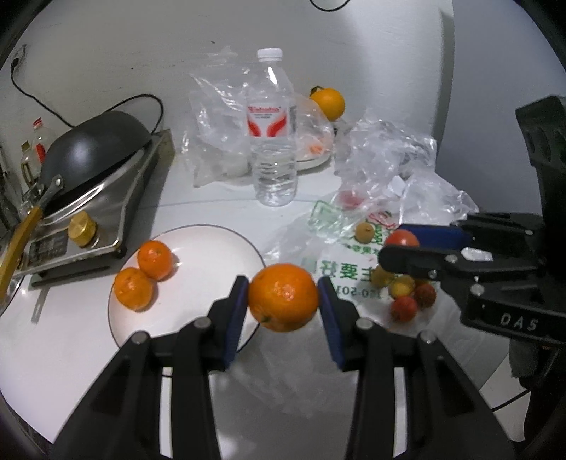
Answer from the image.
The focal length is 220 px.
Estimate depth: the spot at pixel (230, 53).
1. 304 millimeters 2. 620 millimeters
1
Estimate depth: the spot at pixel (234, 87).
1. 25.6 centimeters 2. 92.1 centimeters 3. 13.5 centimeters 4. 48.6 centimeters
1
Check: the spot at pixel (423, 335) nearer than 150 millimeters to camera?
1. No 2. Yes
2
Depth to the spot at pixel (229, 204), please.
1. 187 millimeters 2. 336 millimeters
2
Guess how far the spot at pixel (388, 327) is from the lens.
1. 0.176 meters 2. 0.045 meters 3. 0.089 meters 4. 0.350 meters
1
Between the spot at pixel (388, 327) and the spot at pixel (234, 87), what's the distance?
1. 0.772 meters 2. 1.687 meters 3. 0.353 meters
3
